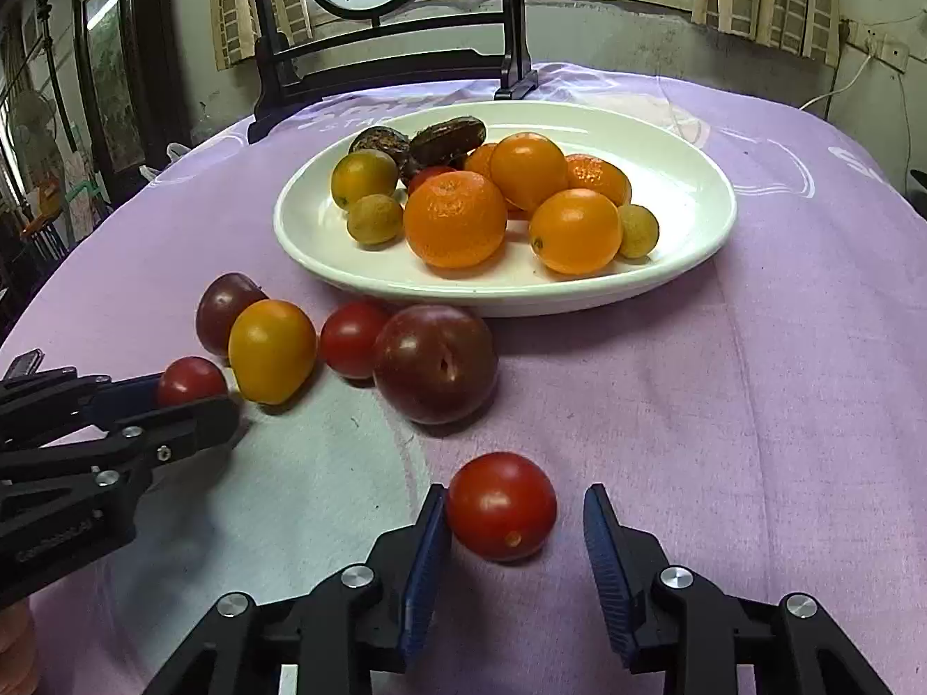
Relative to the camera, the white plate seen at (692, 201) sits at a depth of 21.9 centimetres.
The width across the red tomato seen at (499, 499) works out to 2.9 centimetres.
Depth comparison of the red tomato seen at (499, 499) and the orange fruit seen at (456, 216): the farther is the orange fruit.
